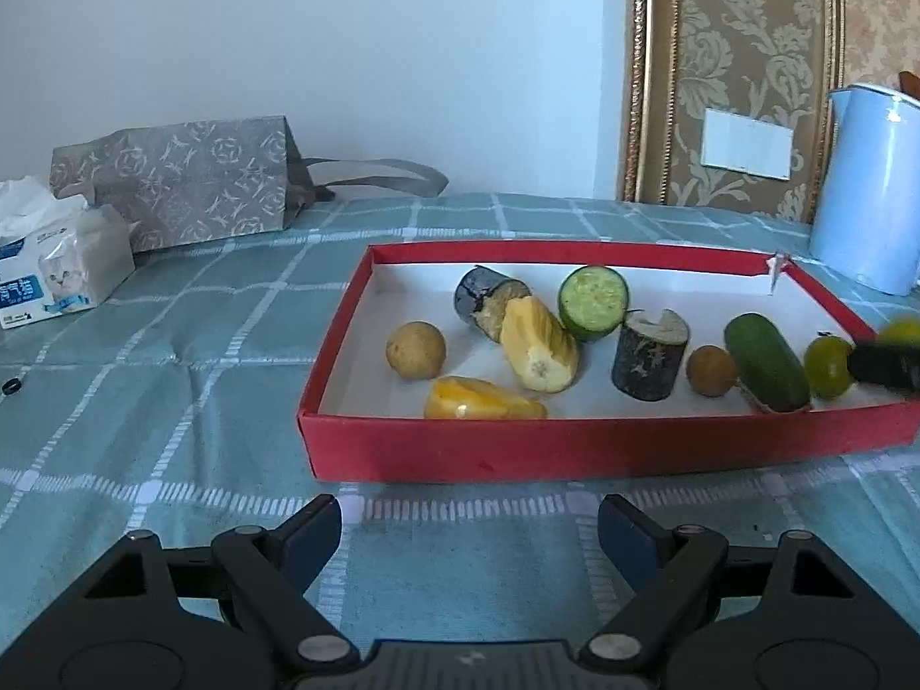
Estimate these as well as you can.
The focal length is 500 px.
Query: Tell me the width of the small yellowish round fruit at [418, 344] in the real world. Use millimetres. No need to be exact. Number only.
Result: 29
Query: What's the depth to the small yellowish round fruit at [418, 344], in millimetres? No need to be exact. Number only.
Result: 232
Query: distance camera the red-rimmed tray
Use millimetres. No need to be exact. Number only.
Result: 170
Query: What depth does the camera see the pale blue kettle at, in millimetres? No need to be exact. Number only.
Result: 396
